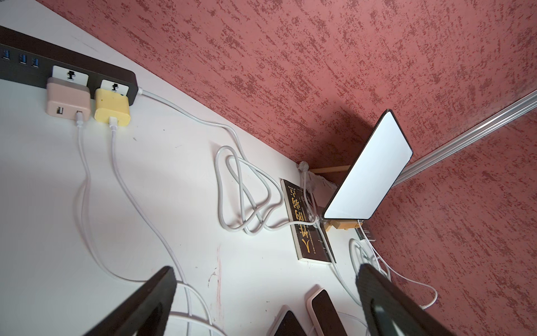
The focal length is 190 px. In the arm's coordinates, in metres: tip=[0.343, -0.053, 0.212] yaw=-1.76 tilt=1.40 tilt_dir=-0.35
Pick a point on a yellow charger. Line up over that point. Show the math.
Yellow charger: pixel (110, 103)
Spot straight below the gripper: below the image
Error right in the image ≈ -0.166 m
Error up in the image ≈ 0.238 m
Image right, in the arm's axes = (cos(yaw), sin(yaw)) = (cos(-1.76), sin(-1.76)) = (-0.188, -0.982)
Image up, in the arm's axes = (-sin(yaw), cos(yaw)) = (0.982, -0.188)
Move = error right × image right + error up × image up = -0.166 × (-0.188, -0.982) + 0.238 × (0.982, -0.188) = (0.265, 0.118) m
Target = tip + move = (0.343, -0.053) + (0.265, 0.118) = (0.608, 0.065) m
Length of the move = √(0.265² + 0.118²) = 0.290 m
Lined up already (within 0.02 m)? 0.290 ≥ 0.02, so no
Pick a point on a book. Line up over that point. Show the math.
Book: pixel (310, 246)
Spot straight below the gripper: below the image
Error right in the image ≈ 0.300 m
Error up in the image ≈ 0.191 m
Image right, in the arm's axes = (cos(yaw), sin(yaw)) = (cos(-1.76), sin(-1.76)) = (-0.188, -0.982)
Image up, in the arm's axes = (-sin(yaw), cos(yaw)) = (0.982, -0.188)
Move = error right × image right + error up × image up = 0.300 × (-0.188, -0.982) + 0.191 × (0.982, -0.188) = (0.131, -0.331) m
Target = tip + move = (0.343, -0.053) + (0.131, -0.331) = (0.474, -0.384) m
Length of the move = √(0.131² + (-0.331)²) = 0.356 m
Lined up already (within 0.02 m)? 0.356 ≥ 0.02, so no
